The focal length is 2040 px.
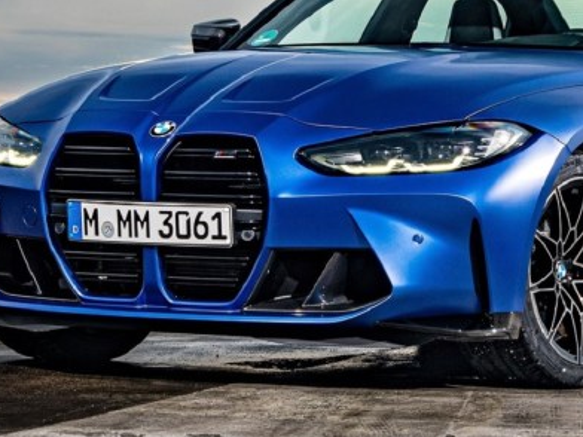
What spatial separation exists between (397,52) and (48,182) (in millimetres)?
1309

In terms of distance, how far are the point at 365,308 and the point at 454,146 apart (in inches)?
22.3

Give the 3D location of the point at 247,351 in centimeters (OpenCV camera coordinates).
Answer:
(-17, 52, 811)

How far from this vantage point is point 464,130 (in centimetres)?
626

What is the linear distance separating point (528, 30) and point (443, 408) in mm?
2018

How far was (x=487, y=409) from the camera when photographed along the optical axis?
20.1 ft

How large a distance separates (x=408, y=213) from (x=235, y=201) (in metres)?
0.56

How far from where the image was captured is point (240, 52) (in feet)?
24.4

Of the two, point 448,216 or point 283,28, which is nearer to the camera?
point 448,216

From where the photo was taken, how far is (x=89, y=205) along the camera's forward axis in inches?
260

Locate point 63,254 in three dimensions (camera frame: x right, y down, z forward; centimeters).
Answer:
(-74, 12, 672)

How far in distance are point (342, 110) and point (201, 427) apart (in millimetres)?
1230

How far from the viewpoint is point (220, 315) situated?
6.39m

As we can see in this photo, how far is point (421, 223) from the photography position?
20.2ft

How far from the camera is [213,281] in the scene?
21.1ft

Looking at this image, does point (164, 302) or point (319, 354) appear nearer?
point (164, 302)

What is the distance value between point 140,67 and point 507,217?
60.9 inches

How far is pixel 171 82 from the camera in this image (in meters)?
6.82

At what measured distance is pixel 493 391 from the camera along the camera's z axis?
6.62m

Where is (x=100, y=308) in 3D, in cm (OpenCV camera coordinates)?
(-61, 29, 660)

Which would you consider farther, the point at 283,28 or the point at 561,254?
the point at 283,28
